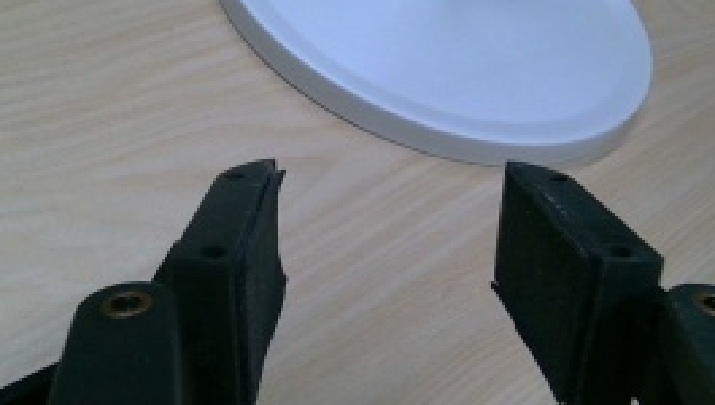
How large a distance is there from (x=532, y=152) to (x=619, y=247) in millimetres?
144

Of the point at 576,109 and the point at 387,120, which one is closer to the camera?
the point at 387,120

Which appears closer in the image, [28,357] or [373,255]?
[28,357]

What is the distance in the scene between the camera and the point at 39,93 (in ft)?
0.61

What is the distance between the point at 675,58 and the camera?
12.14 inches

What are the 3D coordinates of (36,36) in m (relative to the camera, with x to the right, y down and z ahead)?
(-0.109, -0.056, 0.198)

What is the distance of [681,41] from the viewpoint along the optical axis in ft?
1.05

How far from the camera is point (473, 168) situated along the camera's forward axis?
0.715 feet

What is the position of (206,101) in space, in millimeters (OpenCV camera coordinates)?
(-52, -35, 202)

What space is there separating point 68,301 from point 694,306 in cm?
14.0

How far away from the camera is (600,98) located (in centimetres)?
24.8

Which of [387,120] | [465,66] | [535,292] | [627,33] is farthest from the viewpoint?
[627,33]

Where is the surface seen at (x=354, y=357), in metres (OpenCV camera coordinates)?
(-0.001, 0.043, 0.162)

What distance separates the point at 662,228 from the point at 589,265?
0.17 m

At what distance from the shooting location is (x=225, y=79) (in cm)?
21.0

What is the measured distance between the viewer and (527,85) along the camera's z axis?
0.787 feet

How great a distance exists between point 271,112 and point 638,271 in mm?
151

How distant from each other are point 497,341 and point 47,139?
14.9 cm

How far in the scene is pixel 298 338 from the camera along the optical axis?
16.0 cm

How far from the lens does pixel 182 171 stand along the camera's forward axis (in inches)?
7.17

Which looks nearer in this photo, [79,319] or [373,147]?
[79,319]

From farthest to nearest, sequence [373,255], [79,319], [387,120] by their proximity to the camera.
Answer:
1. [387,120]
2. [373,255]
3. [79,319]

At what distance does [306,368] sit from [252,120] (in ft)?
0.29
